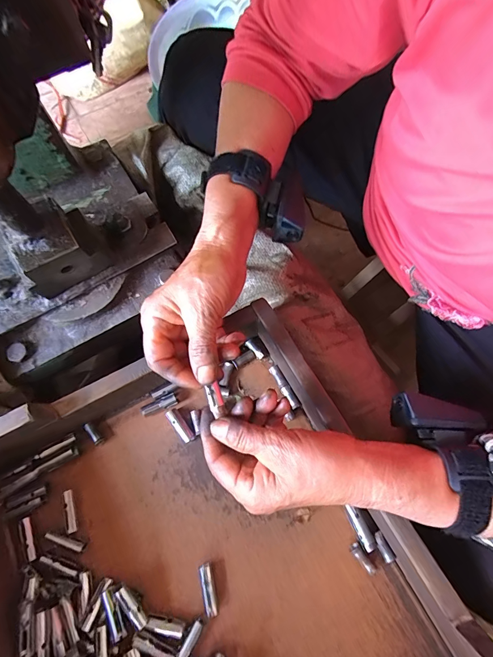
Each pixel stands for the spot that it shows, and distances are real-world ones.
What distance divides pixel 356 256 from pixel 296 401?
59.5 cm

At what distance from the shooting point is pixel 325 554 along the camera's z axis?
318 millimetres

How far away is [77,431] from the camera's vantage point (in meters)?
0.35

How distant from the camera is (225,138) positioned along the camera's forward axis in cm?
31.5

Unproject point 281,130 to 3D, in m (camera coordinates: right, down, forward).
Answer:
(0.034, -0.188, 0.332)

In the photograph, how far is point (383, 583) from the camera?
310mm

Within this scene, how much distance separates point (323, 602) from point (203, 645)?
4.25 inches

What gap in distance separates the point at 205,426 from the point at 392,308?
0.65 metres

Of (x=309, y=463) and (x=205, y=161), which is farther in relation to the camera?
(x=205, y=161)

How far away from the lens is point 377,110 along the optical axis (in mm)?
411

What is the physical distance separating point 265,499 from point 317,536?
12.0 centimetres

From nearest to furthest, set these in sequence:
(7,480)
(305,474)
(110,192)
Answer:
(305,474)
(7,480)
(110,192)

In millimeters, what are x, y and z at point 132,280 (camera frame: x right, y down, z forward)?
(-121, -51, 371)

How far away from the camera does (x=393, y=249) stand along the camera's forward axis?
40.5 centimetres

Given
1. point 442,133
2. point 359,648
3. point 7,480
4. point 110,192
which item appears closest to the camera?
point 442,133

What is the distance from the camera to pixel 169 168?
1.445 ft

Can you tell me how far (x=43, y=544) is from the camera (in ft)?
1.05

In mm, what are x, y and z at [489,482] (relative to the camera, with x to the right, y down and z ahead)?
(168, 106, 242)

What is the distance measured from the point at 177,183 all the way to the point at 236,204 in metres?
0.19

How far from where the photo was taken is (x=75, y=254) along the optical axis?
0.31 meters

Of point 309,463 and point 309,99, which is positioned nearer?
point 309,463

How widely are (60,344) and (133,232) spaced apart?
0.14 meters
